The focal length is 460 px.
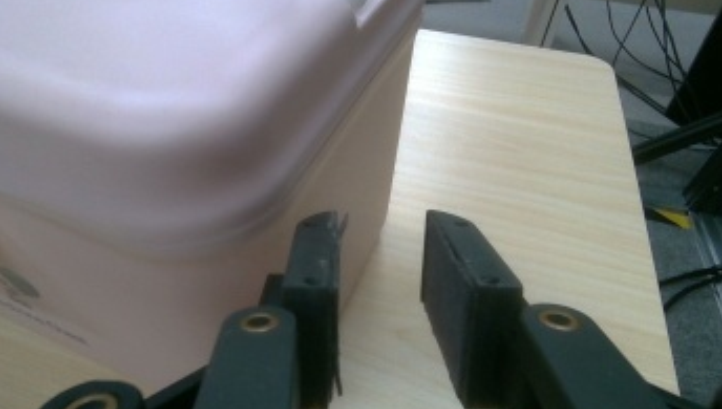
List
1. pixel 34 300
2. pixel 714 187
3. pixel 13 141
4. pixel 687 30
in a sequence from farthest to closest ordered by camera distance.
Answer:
1. pixel 687 30
2. pixel 714 187
3. pixel 34 300
4. pixel 13 141

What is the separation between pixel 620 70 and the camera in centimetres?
169.4

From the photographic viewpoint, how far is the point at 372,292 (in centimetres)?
23.7

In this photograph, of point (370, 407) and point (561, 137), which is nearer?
point (370, 407)

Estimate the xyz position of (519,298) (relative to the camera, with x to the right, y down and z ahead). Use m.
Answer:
(0.026, 0.015, 0.074)

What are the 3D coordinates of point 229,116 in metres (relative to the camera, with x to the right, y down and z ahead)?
(-0.027, -0.018, 0.092)

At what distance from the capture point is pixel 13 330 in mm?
208

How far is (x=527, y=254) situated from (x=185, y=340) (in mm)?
196

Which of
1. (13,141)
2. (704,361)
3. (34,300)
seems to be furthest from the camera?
(704,361)

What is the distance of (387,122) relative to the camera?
7.62 inches

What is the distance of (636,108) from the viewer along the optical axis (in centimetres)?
153.4

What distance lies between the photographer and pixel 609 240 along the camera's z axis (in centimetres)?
27.2

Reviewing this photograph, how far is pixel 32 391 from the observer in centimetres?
18.9

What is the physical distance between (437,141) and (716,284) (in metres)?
1.040

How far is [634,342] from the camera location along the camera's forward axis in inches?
8.82

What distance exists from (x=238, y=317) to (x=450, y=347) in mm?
39

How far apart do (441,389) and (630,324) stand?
10.6 centimetres

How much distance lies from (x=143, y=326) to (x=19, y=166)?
0.059m

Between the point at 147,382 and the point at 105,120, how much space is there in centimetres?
14.0

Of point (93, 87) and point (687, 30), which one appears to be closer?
point (93, 87)

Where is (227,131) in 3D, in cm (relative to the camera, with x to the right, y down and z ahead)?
(-2.7, -1.5, 9.1)

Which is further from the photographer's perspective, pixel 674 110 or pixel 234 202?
pixel 674 110

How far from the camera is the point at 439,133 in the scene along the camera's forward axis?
341 mm
